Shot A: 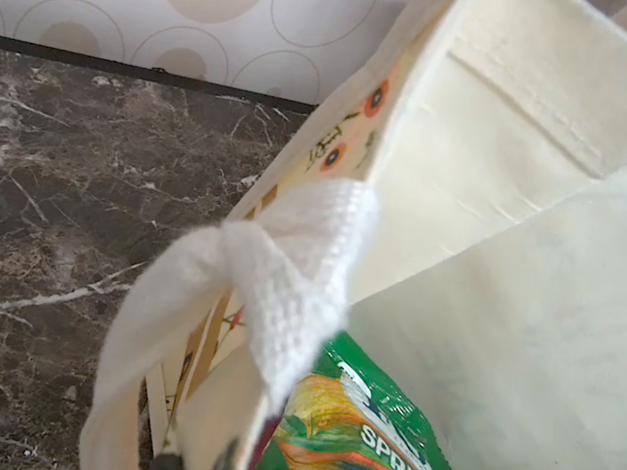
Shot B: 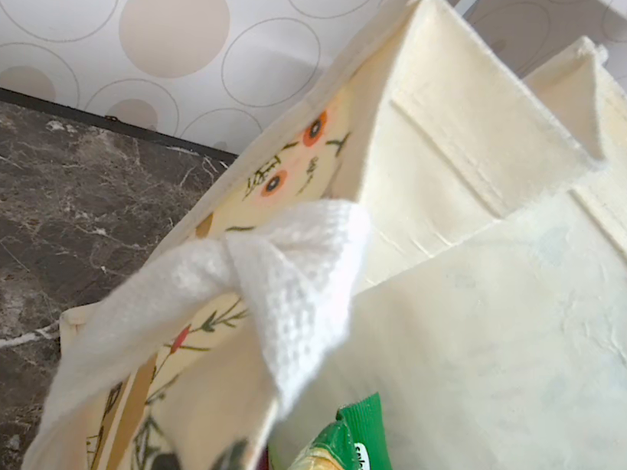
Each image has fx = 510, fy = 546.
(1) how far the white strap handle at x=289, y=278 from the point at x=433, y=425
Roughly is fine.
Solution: 233mm
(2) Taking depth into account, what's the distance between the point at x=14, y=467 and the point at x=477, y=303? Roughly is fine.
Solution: 264mm
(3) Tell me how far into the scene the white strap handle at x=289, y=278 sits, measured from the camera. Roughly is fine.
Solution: 83mm
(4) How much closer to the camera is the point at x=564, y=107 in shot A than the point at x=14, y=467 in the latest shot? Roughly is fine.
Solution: 128mm
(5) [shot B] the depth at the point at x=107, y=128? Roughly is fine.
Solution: 464mm
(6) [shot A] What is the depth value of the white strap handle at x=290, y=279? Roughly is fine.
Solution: 80mm
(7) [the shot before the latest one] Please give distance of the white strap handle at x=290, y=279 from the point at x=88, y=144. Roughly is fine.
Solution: 357mm
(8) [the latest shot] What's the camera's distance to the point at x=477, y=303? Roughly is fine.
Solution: 264mm
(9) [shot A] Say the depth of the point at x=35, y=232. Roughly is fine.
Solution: 326mm
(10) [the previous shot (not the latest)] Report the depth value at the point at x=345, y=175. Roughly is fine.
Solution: 97mm
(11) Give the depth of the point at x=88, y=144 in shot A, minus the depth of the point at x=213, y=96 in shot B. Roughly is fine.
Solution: -148mm
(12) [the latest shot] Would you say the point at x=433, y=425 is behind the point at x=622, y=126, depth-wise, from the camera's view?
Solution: yep
